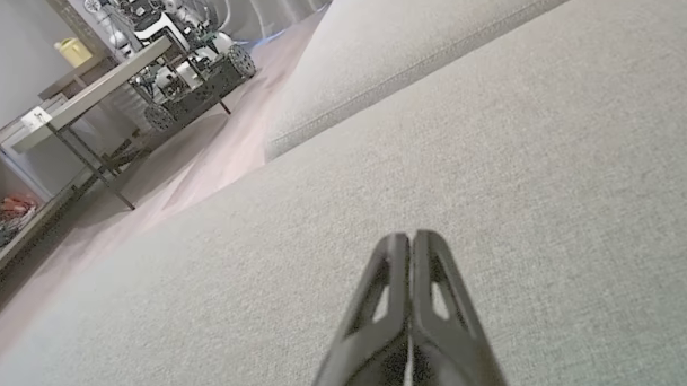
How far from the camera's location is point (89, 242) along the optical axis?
2.44 metres

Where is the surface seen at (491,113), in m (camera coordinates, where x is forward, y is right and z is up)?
(0.378, 0.102, 0.055)

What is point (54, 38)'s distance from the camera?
12.145 feet

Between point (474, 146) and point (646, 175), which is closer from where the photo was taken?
point (646, 175)

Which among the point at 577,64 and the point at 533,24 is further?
the point at 533,24

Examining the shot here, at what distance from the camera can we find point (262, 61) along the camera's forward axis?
352.8 cm

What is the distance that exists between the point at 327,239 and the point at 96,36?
375.0cm

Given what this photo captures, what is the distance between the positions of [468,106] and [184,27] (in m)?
3.11

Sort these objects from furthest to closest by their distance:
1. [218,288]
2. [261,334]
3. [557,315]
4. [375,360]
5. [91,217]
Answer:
[91,217] > [218,288] > [261,334] > [557,315] > [375,360]

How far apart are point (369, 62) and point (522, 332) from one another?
2.000 feet

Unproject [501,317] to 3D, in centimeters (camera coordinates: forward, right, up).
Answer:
(25.0, 7.1, -5.6)

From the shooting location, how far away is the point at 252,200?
52.3 cm

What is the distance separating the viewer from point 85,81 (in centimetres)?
330.8

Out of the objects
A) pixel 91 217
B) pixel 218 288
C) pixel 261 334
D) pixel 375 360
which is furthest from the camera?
pixel 91 217

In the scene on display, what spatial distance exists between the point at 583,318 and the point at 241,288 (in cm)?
24.3

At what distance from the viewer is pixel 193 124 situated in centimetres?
316.4

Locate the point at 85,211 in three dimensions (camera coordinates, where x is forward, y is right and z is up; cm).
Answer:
(297.0, -128.5, -8.9)

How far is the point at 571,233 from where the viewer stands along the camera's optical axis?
0.848 ft

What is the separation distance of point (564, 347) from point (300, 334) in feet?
0.49

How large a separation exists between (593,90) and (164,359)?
1.077 ft

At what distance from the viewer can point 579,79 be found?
346 millimetres

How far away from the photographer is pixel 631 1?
395 millimetres

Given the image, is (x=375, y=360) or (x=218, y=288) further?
(x=218, y=288)
